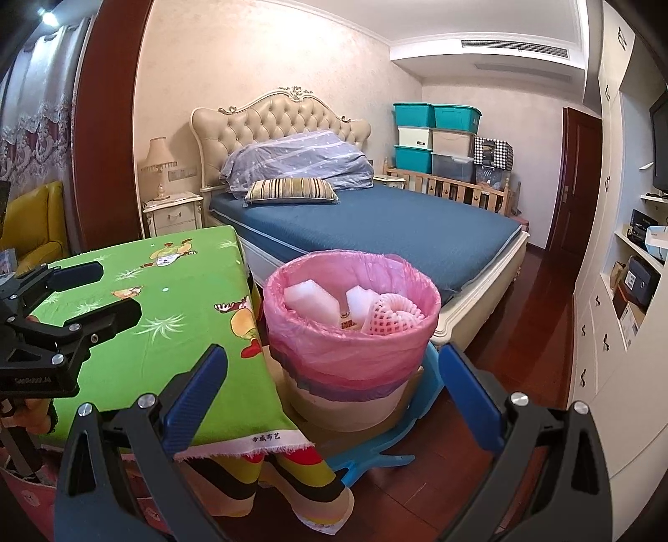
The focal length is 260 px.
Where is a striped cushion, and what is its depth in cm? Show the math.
Position in the image: (292, 190)
Endpoints: (247, 192), (334, 190)
Apparent size = sqrt((334 - 247)^2 + (192 - 190)^2) = 87 px
True size: about 51.1 cm
Depth = focal length * true size / apparent size = 260 * 51.1 / 87 = 152.7 cm
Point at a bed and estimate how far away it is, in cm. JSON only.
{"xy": [375, 225], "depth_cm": 111.2}
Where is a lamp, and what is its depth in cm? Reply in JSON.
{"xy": [156, 165], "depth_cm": 145.1}
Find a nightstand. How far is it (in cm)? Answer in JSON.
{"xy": [173, 214], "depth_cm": 154.3}
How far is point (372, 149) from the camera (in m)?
3.02
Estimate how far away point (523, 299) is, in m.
1.75
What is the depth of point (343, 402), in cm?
28.5
